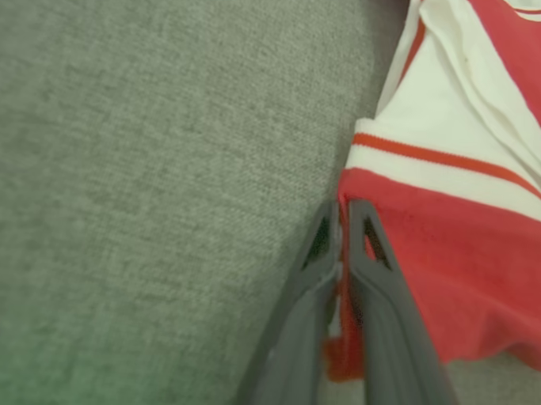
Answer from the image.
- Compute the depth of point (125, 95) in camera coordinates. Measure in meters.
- 0.084 m
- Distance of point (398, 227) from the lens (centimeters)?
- 10.0 cm
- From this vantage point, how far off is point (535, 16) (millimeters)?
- 216 mm
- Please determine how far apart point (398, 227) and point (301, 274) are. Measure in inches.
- 1.4 in
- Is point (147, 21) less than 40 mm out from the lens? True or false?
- False
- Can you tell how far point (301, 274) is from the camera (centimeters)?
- 7.8 cm
